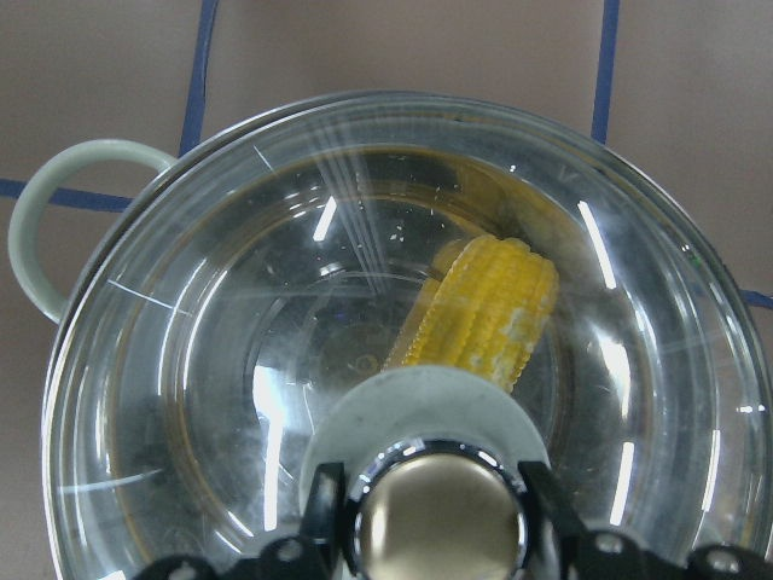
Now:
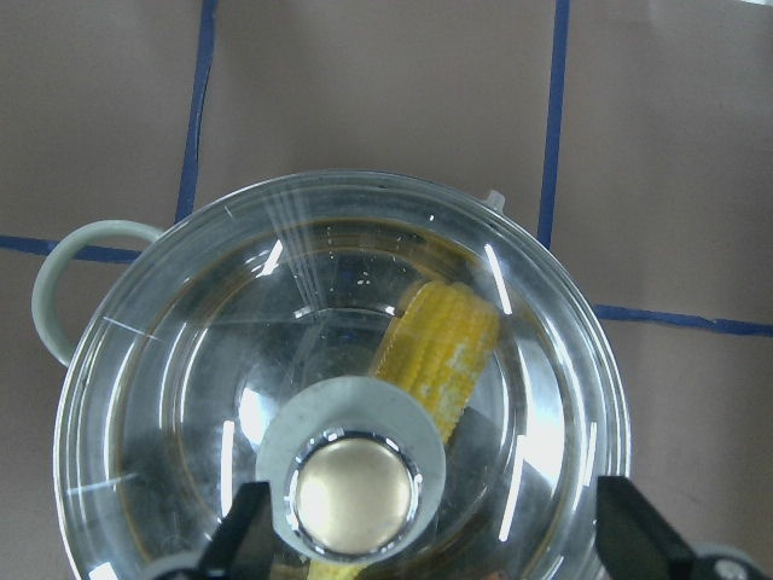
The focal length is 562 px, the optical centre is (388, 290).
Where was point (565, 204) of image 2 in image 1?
hidden
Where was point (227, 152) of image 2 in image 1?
[238, 88]
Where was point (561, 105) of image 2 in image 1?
[613, 51]
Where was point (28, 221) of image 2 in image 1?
[5, 160]
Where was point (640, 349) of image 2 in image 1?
hidden
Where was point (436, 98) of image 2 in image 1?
[476, 37]
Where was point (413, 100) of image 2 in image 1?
[451, 38]
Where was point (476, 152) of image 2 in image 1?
[519, 100]
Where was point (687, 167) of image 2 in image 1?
[748, 126]
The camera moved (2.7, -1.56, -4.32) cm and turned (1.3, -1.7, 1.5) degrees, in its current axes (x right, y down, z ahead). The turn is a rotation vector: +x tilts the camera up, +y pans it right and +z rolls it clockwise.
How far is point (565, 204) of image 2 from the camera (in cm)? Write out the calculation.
Same point in image 1: hidden, so can't triangulate
Depth by eye ≈ 39.3 cm
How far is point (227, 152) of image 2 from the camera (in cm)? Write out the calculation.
Same point in image 1: (238, 88)
Lens distortion: small
Corrected for the turn = (238, 88) rotated by (-1.3, 1.7, -1.5) degrees = (252, 107)
Parallax in y = 107 - 152 = -45 px
Pixels from centre = 107 - 290 = -183 px
Depth = (focal length × move down - pixels from centre × move ahead) / parallax = (562 × (-1.56) - (-183) × (-4.32)) / (-45) = (-876.72 - 790.56) / (-45) = -1667.28 / (-45) = 37.1 cm
